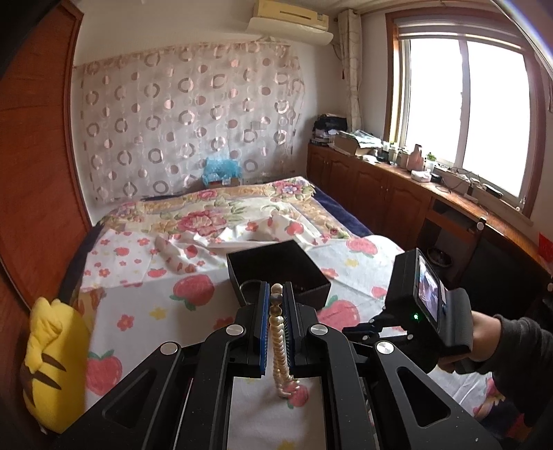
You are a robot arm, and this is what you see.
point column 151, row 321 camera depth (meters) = 0.28
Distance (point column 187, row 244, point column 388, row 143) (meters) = 1.85
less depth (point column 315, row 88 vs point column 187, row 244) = point column 187, row 244
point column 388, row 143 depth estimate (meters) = 1.64
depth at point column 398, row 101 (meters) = 1.48
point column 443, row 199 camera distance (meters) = 0.99
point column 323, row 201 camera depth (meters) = 1.35
